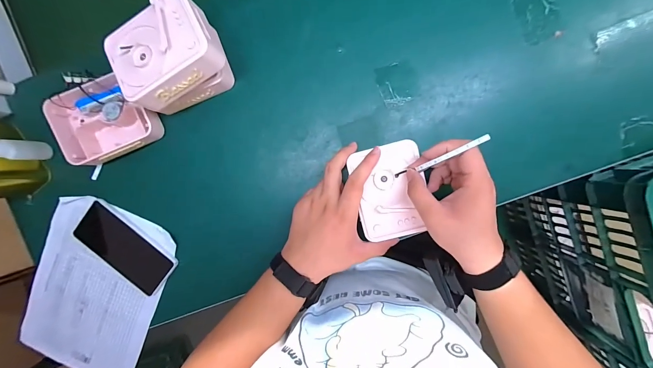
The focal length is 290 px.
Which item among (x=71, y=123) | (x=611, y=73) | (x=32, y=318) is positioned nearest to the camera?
(x=611, y=73)

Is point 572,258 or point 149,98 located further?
point 572,258

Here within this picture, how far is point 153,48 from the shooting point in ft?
1.14

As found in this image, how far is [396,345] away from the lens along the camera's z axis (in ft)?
1.04

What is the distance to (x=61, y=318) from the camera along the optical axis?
0.47 meters

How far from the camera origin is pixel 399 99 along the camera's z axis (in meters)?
0.42

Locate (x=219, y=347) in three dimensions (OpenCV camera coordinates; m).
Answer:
(-0.139, 0.213, 0.375)

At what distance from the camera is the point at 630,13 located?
38.8 cm

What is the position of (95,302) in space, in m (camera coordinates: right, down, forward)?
(-0.378, 0.194, 0.472)

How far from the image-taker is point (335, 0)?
0.42 m

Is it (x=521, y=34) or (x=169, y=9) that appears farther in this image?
(x=521, y=34)

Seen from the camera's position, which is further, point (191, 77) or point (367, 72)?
point (367, 72)

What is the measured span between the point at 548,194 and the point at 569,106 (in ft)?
0.62

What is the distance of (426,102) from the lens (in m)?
0.41

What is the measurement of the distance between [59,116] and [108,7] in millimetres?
413

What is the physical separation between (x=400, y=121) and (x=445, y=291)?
0.24 metres

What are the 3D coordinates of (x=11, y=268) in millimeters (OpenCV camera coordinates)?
(-1028, 273, 940)

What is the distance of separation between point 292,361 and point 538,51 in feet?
1.65

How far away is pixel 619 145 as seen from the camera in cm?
39.6

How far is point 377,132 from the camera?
0.42 metres

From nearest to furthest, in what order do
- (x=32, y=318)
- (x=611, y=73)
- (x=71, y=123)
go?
1. (x=611, y=73)
2. (x=71, y=123)
3. (x=32, y=318)

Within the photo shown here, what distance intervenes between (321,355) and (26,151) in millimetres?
522

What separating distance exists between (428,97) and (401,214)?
0.17m
